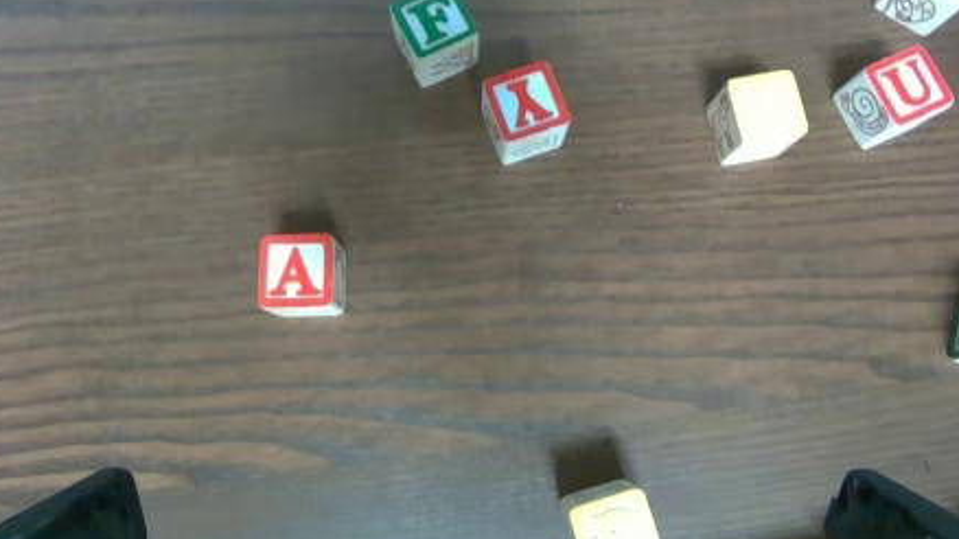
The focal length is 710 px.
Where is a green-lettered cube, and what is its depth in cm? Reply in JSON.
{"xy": [434, 20], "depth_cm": 31.1}
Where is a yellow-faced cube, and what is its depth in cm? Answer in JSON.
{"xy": [609, 509], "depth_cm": 27.2}
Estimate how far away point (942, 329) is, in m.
0.318
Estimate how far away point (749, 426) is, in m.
0.309
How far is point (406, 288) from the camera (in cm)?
31.9
